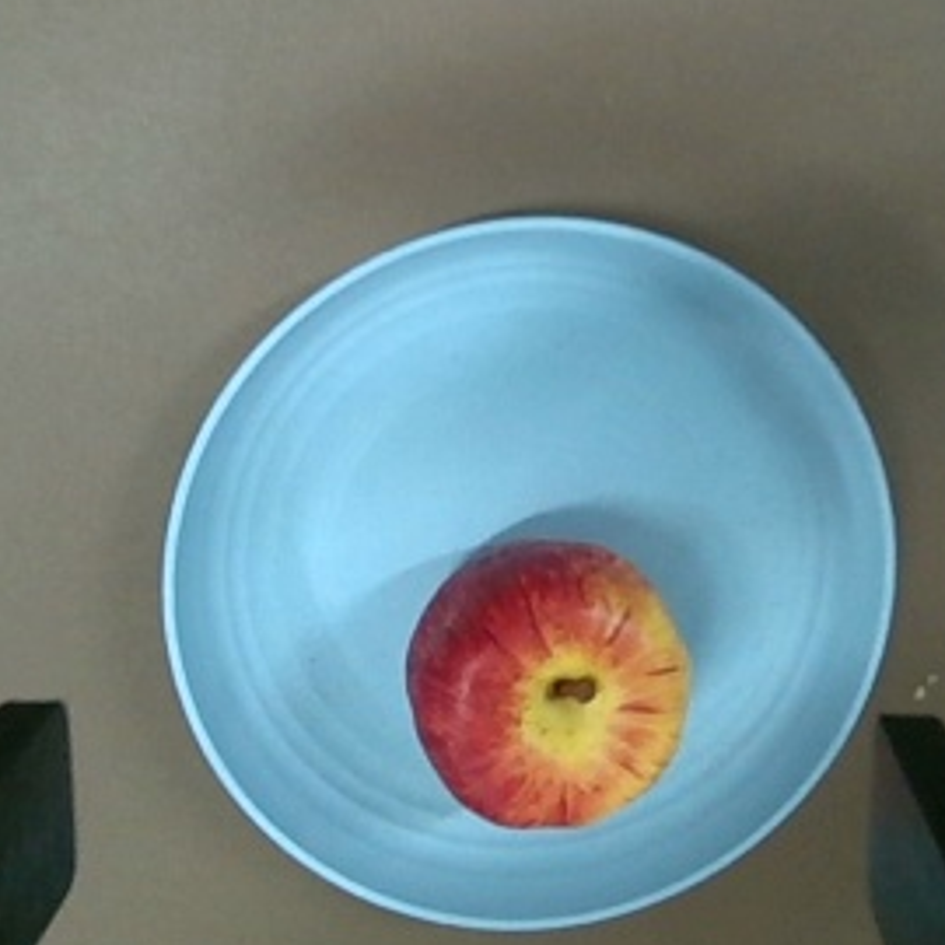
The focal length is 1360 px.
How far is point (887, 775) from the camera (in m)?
0.143
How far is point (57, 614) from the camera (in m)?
0.375
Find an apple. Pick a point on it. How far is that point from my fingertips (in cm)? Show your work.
Where the fingertips would meet: pixel (475, 794), depth: about 16.4 cm
Apple: pixel (544, 649), depth: about 32.8 cm
Ahead = object depth - fingertip depth = 32.8 - 16.4 = 16.4 cm
Right of the fingertips: about 0.6 cm
Down from the fingertips: about 2.7 cm
Distance = sqrt(ahead^2 + right^2 + down^2) = sqrt(16.4^2 + 0.6^2 + 2.7^2) = 16.6 cm
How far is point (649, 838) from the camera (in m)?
0.388
